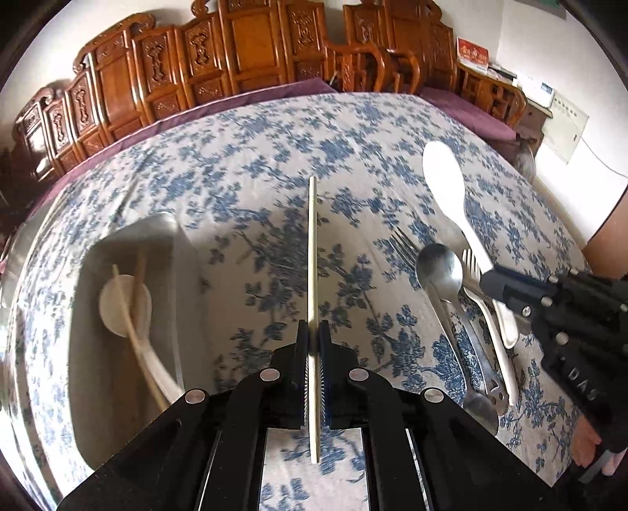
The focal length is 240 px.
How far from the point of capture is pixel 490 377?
144 mm

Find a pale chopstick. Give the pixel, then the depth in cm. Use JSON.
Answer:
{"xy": [312, 252], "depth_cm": 15.1}

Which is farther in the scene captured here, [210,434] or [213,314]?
[213,314]

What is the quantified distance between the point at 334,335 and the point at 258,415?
12.0 centimetres

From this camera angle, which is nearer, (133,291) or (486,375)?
(486,375)

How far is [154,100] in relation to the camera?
741mm

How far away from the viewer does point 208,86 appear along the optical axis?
2.610ft

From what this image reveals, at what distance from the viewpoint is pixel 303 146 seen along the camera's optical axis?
0.32m

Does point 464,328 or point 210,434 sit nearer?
point 210,434

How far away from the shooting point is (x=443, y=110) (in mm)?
655

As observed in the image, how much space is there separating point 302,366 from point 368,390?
2.7 cm

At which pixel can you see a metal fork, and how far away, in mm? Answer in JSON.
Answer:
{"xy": [404, 246], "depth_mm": 218}

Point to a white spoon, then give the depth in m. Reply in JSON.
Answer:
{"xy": [113, 310], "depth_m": 0.154}

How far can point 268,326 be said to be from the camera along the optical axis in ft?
0.59

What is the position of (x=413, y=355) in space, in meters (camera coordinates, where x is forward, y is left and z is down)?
(0.163, -0.075, 0.066)

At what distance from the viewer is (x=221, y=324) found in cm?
18.1

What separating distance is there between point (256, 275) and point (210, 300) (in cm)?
4.6

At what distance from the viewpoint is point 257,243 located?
22.4 cm

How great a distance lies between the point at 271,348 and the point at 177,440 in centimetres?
12.6

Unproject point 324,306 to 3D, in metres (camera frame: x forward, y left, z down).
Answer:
(0.188, -0.008, 0.030)

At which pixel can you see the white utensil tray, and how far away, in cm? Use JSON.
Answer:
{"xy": [130, 236], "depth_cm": 17.9}
